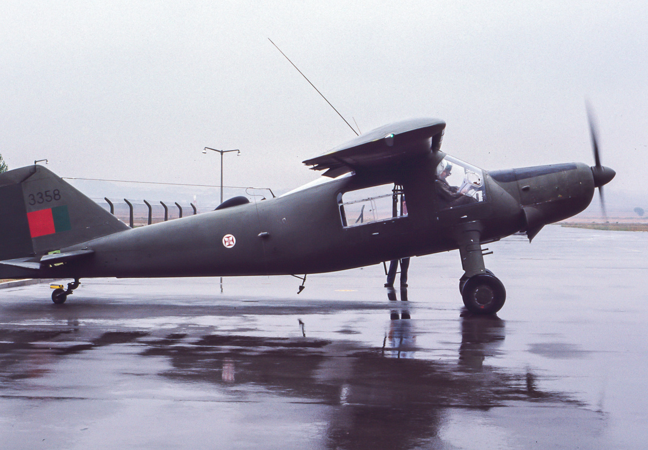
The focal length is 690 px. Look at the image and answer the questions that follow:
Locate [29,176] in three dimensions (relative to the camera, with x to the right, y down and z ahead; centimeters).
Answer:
(-618, -101, 1434)

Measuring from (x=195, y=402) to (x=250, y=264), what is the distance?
7.14m

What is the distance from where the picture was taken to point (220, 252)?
1329 cm

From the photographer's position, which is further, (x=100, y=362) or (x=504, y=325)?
(x=504, y=325)

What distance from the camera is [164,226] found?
1360cm

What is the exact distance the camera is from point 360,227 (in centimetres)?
1300

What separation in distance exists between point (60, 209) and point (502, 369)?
33.1ft

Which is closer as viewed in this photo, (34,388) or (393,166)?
(34,388)

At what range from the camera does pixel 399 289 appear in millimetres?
16874

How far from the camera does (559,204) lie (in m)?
13.3

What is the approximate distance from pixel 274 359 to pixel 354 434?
3.07 m

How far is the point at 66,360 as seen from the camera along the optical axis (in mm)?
8098

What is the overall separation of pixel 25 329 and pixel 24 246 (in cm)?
410

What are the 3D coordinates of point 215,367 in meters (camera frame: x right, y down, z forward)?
(-1.22, 1.61, 7.75)

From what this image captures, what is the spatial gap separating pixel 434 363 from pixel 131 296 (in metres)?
9.42

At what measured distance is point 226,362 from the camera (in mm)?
8008

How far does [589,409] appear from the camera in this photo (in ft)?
19.8

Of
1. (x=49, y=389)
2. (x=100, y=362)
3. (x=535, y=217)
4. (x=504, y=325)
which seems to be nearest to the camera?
(x=49, y=389)

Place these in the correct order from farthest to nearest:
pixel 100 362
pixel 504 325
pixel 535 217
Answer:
1. pixel 535 217
2. pixel 504 325
3. pixel 100 362

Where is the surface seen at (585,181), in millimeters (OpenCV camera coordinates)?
(4978, -833, 13383)

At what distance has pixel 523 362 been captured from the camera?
8087 mm

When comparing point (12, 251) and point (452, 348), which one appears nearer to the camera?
point (452, 348)

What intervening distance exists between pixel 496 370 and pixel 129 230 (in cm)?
876
